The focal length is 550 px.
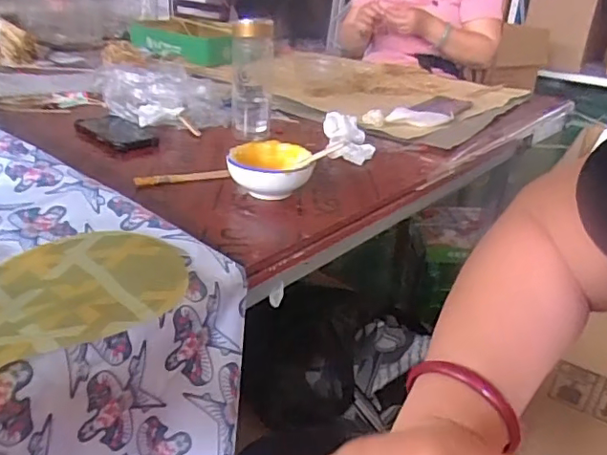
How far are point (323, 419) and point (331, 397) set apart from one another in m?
0.053

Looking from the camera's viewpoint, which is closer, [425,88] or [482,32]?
[425,88]

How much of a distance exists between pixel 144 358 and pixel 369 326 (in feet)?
2.646

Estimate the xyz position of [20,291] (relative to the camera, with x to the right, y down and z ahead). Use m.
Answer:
(-0.234, 0.053, 0.445)

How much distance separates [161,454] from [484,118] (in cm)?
87.4

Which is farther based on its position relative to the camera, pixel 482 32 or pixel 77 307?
pixel 482 32

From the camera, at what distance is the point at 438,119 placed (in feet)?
3.362

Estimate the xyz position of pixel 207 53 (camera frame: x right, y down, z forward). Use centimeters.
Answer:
(-24.9, -45.4, 142.3)

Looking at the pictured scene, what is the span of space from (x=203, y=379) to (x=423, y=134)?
0.617m

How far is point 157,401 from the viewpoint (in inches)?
18.94

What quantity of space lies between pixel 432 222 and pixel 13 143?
3.311 feet

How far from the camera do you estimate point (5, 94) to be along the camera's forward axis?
1017 millimetres

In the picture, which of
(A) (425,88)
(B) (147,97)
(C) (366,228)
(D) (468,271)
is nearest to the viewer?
(D) (468,271)

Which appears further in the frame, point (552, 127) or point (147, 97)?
point (552, 127)

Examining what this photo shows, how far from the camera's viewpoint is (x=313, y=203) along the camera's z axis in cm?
68.8

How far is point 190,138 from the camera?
35.07 inches

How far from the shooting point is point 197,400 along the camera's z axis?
51.1cm

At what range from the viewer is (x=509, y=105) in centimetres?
116.9

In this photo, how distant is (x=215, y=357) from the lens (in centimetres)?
51.5

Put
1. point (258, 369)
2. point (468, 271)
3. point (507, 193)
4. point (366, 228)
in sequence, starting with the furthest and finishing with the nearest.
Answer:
1. point (507, 193)
2. point (258, 369)
3. point (366, 228)
4. point (468, 271)

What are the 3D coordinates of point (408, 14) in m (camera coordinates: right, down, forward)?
(0.270, -0.547, 1.427)

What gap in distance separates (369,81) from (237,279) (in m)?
0.828

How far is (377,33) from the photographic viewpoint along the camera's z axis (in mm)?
1659
